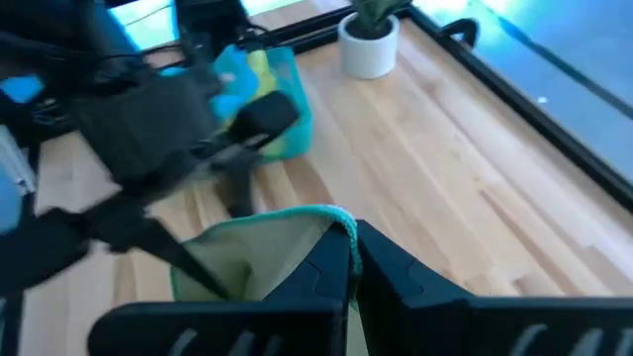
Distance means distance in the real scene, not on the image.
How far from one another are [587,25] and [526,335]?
2691 mm

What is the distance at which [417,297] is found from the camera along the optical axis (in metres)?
0.058

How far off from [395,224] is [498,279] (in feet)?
0.428

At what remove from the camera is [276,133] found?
0.734ft

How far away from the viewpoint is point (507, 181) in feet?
1.415

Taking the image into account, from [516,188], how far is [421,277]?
0.430m

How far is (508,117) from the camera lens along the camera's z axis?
49.4 cm

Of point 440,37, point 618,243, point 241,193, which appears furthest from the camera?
point 440,37

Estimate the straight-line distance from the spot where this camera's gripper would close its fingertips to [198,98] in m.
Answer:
0.129

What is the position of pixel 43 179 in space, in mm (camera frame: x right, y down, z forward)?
(-441, 1, 501)

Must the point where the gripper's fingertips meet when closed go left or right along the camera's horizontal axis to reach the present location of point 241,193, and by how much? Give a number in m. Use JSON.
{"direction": "left", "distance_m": 0.062}

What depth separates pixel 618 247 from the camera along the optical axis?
371mm

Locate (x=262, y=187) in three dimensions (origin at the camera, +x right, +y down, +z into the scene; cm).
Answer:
(-8.5, 1.2, 46.0)

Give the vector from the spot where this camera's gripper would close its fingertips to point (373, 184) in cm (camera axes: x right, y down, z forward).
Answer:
(6.1, -1.1, 33.8)

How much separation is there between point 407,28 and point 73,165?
652mm

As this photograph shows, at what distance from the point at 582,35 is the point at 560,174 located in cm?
212.8

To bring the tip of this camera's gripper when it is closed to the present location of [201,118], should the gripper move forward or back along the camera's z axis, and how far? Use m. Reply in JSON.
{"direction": "forward", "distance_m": 0.076}

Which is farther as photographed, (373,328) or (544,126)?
(544,126)

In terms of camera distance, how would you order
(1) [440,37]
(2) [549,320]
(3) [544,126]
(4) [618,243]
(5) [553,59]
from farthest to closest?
(5) [553,59]
(1) [440,37]
(3) [544,126]
(4) [618,243]
(2) [549,320]

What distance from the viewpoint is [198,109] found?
185mm

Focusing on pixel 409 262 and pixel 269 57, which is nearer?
pixel 409 262

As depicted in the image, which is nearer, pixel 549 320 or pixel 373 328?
pixel 549 320

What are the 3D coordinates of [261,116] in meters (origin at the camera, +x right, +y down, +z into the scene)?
(-0.040, -0.042, 0.213)

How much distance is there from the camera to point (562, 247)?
1.235ft

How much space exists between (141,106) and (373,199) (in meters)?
0.317

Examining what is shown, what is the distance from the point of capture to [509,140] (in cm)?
46.9

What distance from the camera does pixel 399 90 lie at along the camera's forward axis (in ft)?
1.793
